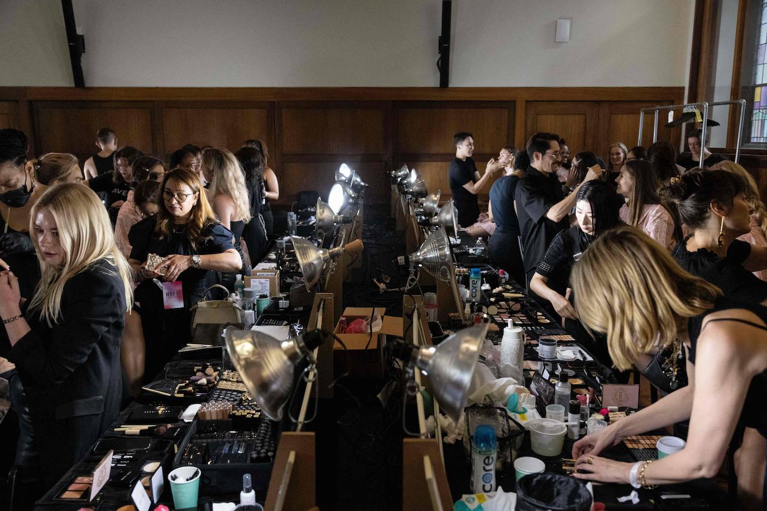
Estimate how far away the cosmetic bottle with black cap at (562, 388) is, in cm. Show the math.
Edge pixels: (561, 370), (564, 411)
Real span ≈ 15.0 cm
Span in the image = √((564 - 561)² + (411 - 370)²) = 41 px
Focal length ≈ 620 px
Distance = focal length × real span / span in the image = 620 × 15.0 / 41 = 226.8 cm
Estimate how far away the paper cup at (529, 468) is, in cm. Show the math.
Edge pixels: (514, 472), (544, 462)
Real span ≈ 9.6 cm
Span in the image = √((544 - 514)² + (472 - 462)²) = 32 px
Distance = focal length × real span / span in the image = 620 × 9.6 / 32 = 186.0 cm
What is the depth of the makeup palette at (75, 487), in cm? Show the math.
Edge pixels: (54, 495), (88, 495)
Real span ≈ 10.4 cm
Span in the image = 88 - 54 = 34 px
Distance = focal length × real span / span in the image = 620 × 10.4 / 34 = 189.6 cm
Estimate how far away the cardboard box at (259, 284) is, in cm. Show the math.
Edge pixels: (244, 283), (279, 283)
Real span ≈ 22.5 cm
Span in the image = 279 - 244 = 35 px
Distance = focal length × real span / span in the image = 620 × 22.5 / 35 = 398.6 cm
